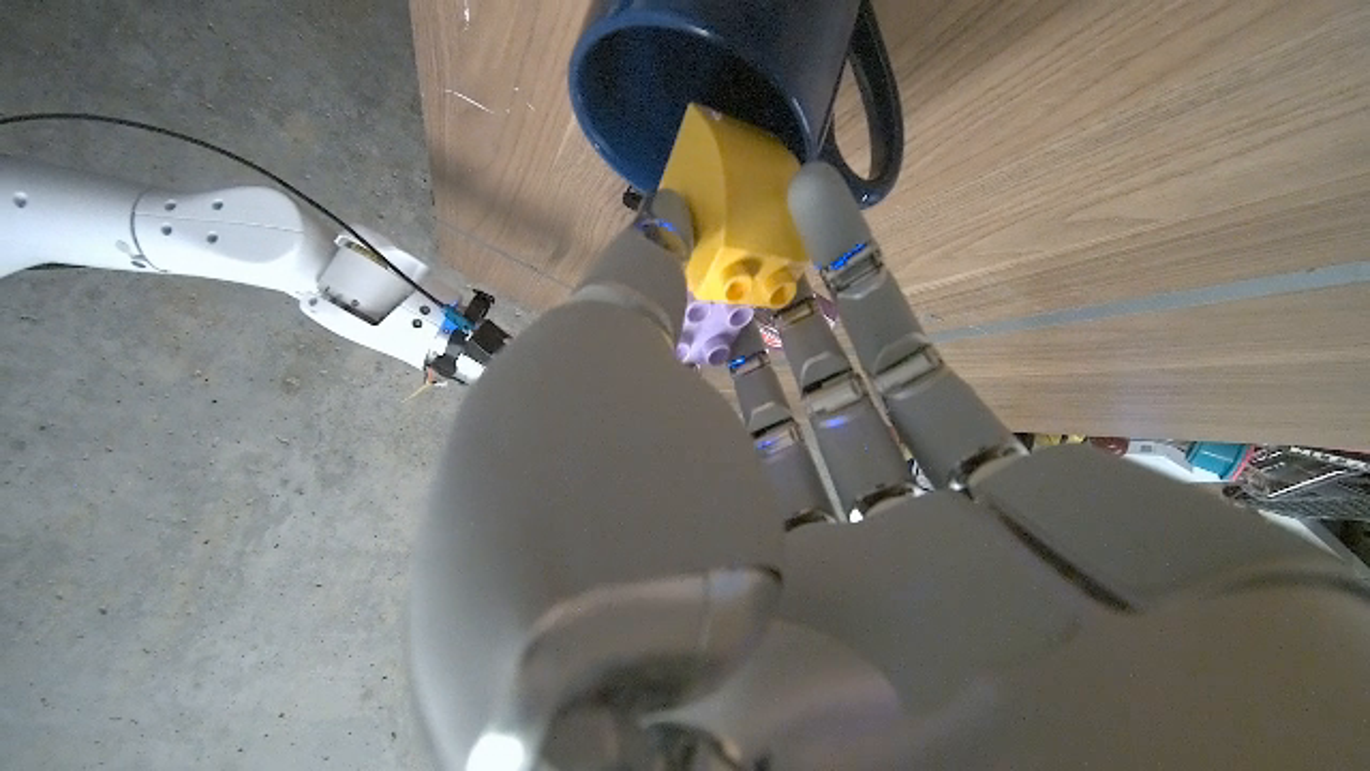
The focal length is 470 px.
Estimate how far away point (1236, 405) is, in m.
0.387
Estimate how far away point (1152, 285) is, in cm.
29.5
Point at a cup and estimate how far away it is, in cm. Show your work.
Position in the image: (696, 63)
Edges: (572, 103), (897, 103)
Apparent size = 897 - 572 = 325 px
Real size ≈ 12.1 cm
Distance from the camera = focal length × real size / apparent size = 470 × 12.1 / 325 = 17.5 cm
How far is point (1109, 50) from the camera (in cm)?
18.6
